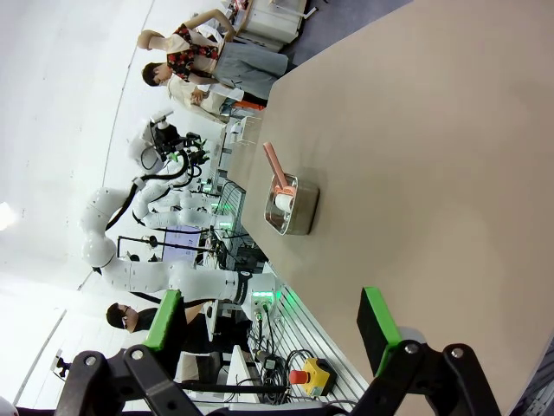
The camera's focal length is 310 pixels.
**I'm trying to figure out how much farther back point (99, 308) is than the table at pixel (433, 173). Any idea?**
319.1 cm, approximately.

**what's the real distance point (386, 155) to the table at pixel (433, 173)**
Around 11.0 cm.

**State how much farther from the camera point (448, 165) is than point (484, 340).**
Approximately 9.1 cm.

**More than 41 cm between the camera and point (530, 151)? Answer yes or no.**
no

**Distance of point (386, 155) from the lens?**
45.8 cm or so.

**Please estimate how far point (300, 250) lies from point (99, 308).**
It's about 391.4 cm.

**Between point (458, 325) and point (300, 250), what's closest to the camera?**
The closer one is point (458, 325).

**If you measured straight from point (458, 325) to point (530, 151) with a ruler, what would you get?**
My estimate is 19.3 cm.

